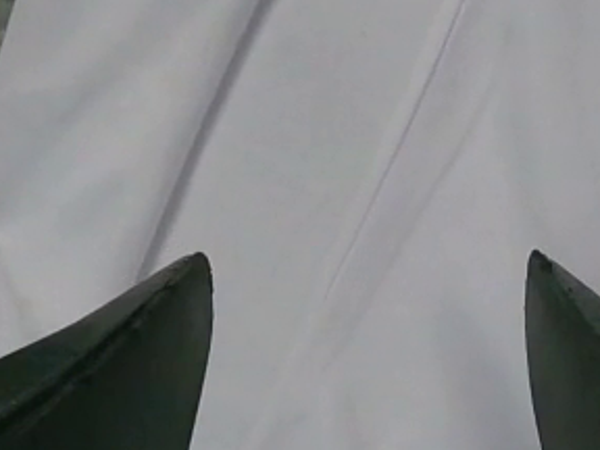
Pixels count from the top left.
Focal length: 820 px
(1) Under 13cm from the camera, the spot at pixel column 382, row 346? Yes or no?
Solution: no
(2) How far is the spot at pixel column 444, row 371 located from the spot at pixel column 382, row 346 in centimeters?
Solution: about 2.2cm
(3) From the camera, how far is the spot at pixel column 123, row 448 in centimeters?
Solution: about 10.6cm
